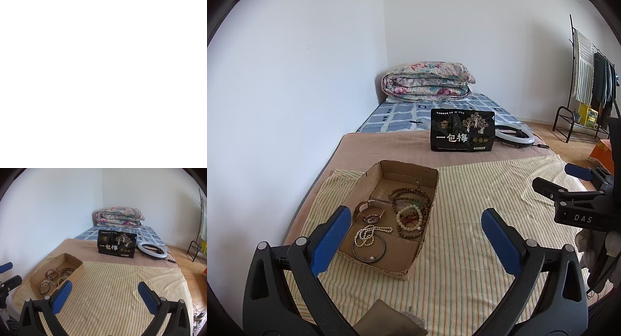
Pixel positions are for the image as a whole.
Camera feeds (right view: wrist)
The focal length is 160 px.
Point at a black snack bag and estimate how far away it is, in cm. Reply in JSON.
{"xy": [461, 133], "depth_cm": 53.3}
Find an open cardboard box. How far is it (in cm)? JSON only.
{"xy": [409, 255], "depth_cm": 26.6}
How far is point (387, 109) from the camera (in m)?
1.101
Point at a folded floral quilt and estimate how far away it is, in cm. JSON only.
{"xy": [427, 81], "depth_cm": 112.4}
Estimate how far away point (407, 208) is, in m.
0.347
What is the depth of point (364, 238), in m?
0.288
